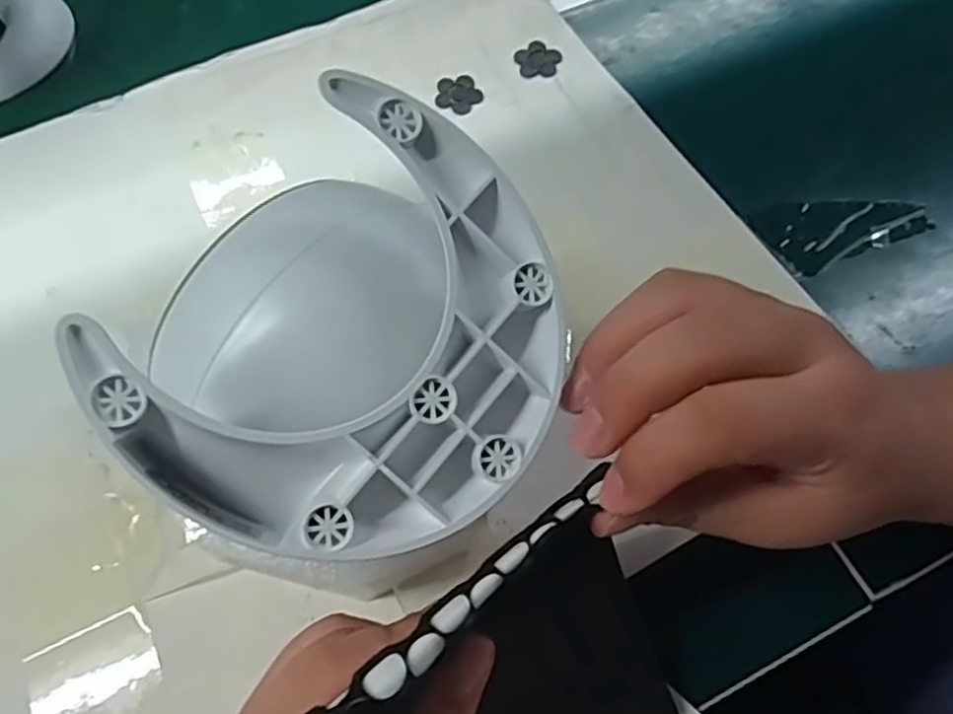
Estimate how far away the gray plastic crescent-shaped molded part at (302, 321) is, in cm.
20.3
